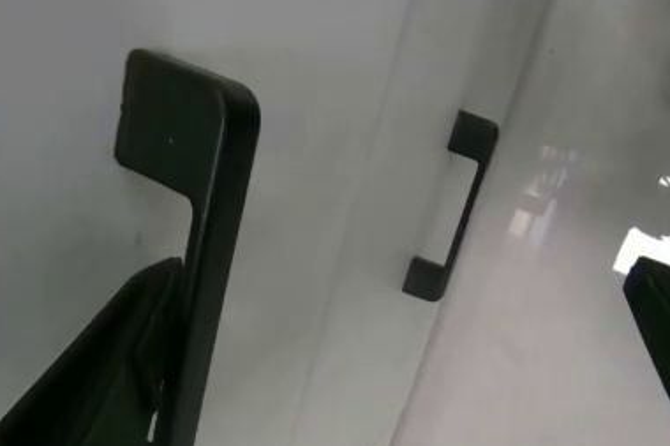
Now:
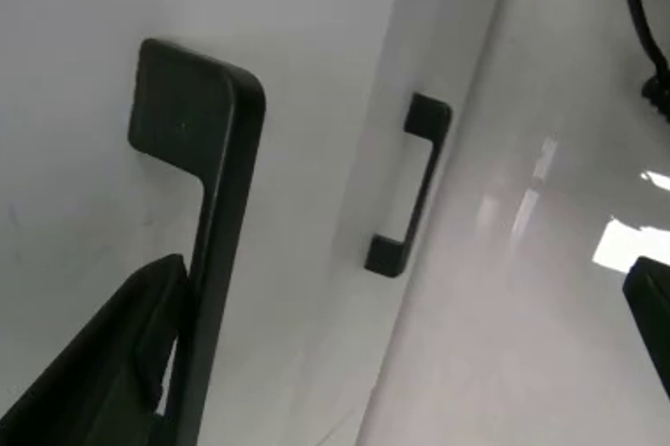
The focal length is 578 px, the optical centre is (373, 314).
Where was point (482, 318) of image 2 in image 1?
[511, 336]
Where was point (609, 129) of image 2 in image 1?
[651, 143]
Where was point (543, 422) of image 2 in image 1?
[573, 444]
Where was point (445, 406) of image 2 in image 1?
[470, 425]
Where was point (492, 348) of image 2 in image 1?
[522, 367]
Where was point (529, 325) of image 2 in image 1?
[561, 344]
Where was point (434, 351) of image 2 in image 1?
[461, 369]
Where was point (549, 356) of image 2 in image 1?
[581, 377]
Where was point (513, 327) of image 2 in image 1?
[545, 345]
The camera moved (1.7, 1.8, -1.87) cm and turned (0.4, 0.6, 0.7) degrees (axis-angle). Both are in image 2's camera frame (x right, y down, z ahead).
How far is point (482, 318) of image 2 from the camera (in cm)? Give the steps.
Match in image 1: (511, 336)
Lens distortion: small
Without the rotation = (511, 336) rotated by (-0.4, -0.6, -0.7) degrees = (505, 338)
Parallax in x = 505 - 482 = 23 px
Pixels from centre = 505 - 373 = 132 px
Depth = (focal length · move right - pixels from centre · move ahead) / parallax = (578 · 1.7 - 132 · (-1.87)) / 23 = (982.6 - (-246.84)) / 23 = 1229.44 / 23 = 53.5 cm
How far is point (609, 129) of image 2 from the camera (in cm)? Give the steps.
Match in image 1: (651, 143)
Lens distortion: small
Without the rotation = (651, 143) rotated by (-0.4, -0.6, -0.7) degrees = (641, 145)
Parallax in x = 641 - 609 = 32 px
Pixels from centre = 641 - 373 = 268 px
Depth = (focal length · move right - pixels from centre · move ahead) / parallax = (578 · 1.7 - 268 · (-1.87)) / 32 = (982.6 - (-501.16)) / 32 = 1483.76 / 32 = 46.4 cm
